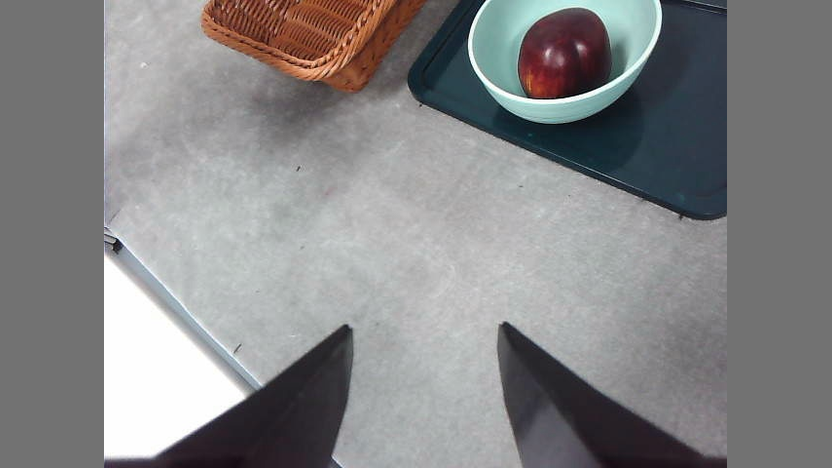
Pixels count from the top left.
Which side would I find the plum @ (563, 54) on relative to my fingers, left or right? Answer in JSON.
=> {"value": "right"}
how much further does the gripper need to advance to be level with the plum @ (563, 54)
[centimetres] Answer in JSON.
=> {"value_cm": 19.7}
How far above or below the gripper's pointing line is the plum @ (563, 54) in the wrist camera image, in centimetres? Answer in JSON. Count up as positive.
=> {"up_cm": 7.6}
